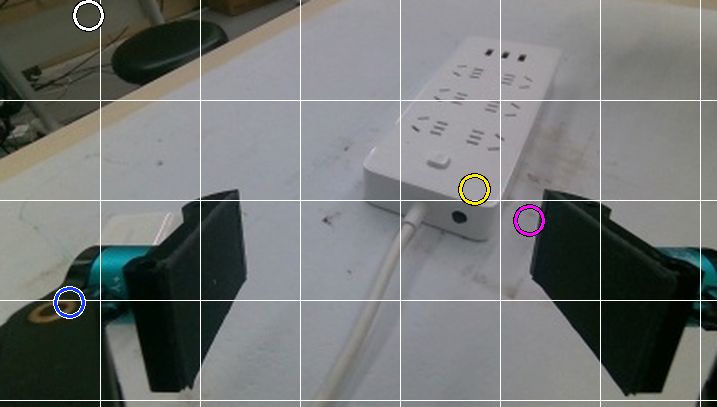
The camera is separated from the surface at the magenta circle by 244 millimeters.
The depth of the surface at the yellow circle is 224 millimeters.
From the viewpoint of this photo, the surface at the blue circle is 65 millimeters away.
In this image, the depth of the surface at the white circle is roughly 1709 millimeters.
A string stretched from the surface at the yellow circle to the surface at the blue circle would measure 197 millimeters.
